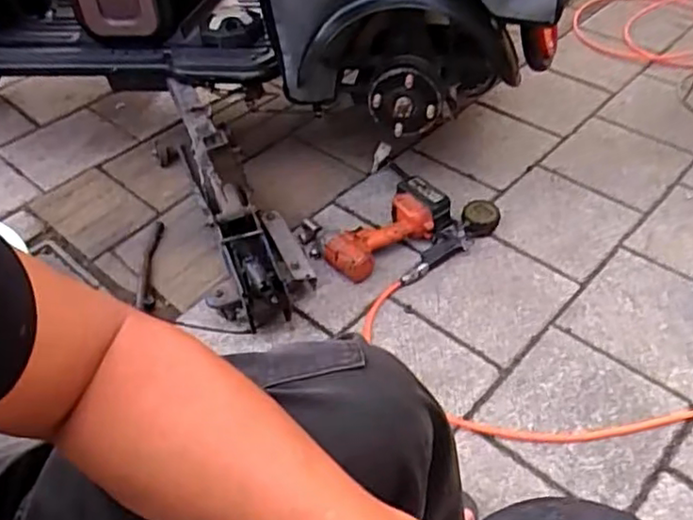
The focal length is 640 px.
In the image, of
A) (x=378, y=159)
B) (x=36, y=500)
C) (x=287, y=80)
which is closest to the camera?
(x=36, y=500)

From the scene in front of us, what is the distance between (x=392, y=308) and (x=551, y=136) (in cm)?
58.5

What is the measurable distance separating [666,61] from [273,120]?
97.5 centimetres

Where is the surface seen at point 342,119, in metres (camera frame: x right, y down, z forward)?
(-0.009, -0.287, 1.300)

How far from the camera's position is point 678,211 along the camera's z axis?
1222 mm

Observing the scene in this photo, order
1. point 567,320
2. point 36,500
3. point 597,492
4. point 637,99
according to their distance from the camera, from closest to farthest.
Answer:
point 36,500, point 597,492, point 567,320, point 637,99

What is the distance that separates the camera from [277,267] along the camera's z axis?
1.104 metres

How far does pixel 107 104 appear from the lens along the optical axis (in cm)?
150.0

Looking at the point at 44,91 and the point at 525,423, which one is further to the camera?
the point at 44,91

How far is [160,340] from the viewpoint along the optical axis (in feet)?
1.193

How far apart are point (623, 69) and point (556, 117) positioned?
0.290 m

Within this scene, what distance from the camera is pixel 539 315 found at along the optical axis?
106.3cm

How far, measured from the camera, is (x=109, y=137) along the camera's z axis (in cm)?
149.0

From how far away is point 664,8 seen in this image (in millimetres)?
1682

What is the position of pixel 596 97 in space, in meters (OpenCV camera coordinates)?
(0.577, -0.375, 1.472)

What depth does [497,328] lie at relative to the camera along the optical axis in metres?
1.044

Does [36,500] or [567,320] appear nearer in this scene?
[36,500]

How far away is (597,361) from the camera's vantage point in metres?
1.001

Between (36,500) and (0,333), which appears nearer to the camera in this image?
(0,333)

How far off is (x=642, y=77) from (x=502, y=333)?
0.865m

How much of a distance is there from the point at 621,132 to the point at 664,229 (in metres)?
0.316

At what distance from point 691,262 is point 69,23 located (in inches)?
52.44

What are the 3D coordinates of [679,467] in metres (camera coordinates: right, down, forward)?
(0.455, 0.284, 0.872)
